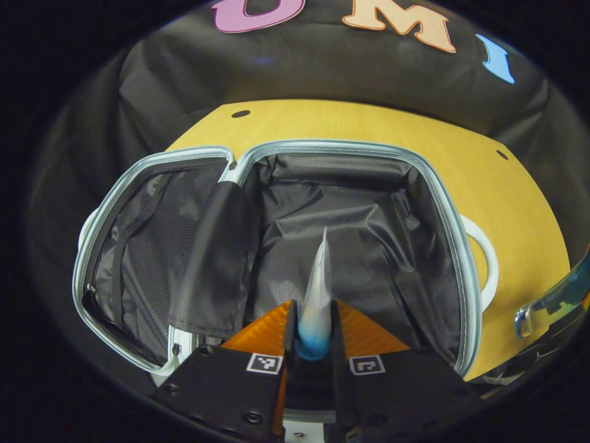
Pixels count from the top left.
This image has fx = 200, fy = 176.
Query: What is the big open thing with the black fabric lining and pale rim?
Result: It is an open suitcase.
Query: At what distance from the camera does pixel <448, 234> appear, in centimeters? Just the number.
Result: 15
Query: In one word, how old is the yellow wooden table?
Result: Unknown
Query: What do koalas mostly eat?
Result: Koalas mostly eat eucalyptus leaves.
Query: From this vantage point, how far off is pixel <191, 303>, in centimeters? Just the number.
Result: 13
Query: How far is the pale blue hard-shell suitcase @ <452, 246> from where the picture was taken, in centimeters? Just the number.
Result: 14
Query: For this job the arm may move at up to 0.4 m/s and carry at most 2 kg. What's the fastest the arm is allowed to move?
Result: The arm may move at up to 0.4 m/s.
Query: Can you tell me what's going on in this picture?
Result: A gripper with orange fingers holds a tapered white and blue object over an open suitcase on a yellow table, with colourful letters on a dark backdrop behind.
